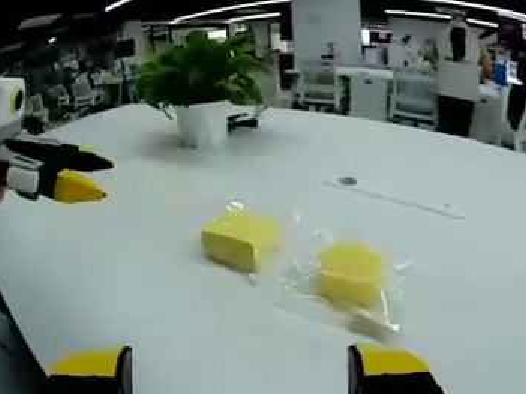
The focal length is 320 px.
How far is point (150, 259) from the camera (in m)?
0.45
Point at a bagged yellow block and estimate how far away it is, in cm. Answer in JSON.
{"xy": [239, 238], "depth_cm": 40.5}
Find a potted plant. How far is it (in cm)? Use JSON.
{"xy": [201, 74], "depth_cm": 77.2}
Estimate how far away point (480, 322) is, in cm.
27.0
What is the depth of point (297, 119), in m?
1.16
